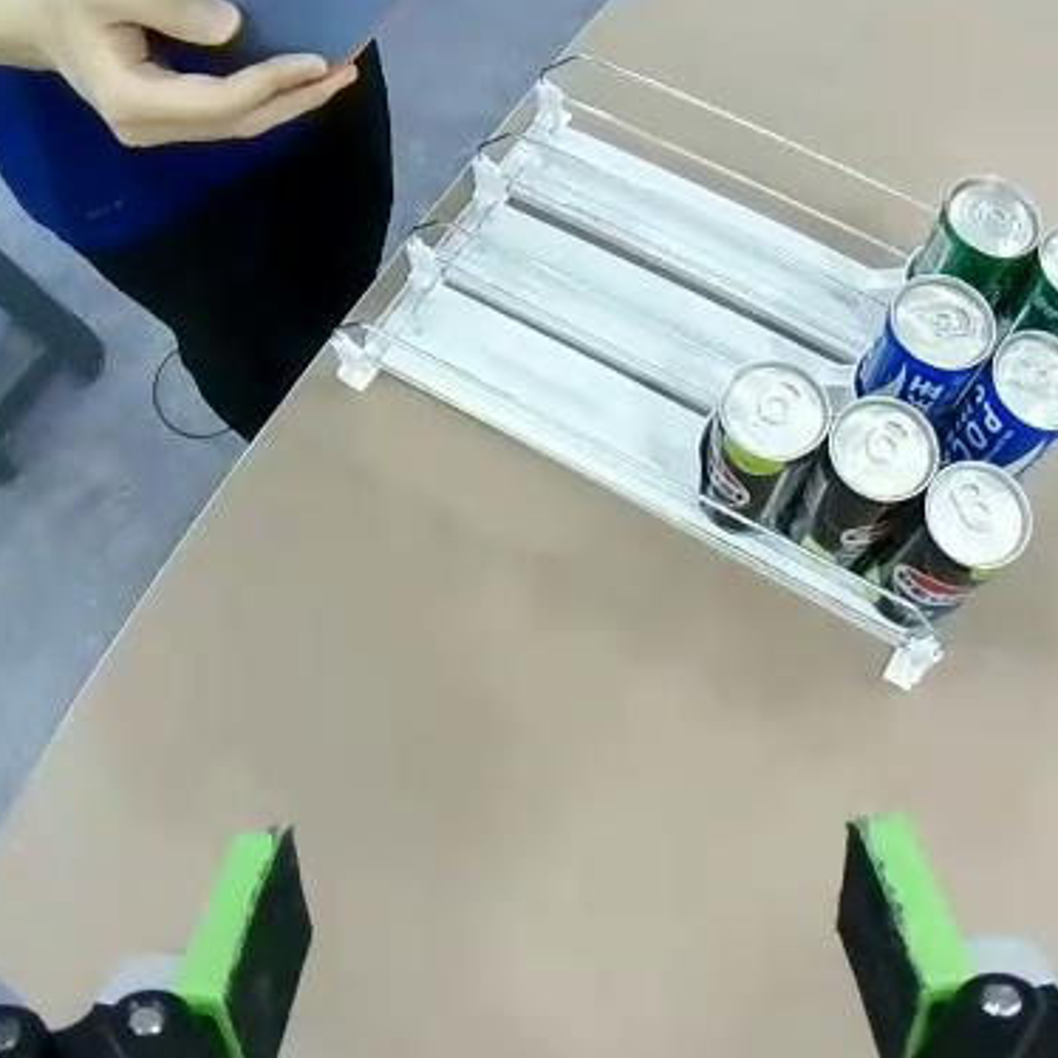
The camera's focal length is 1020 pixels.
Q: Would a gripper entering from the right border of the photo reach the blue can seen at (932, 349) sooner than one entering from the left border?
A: Yes.
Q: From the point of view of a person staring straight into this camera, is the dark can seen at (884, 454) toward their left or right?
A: Left.
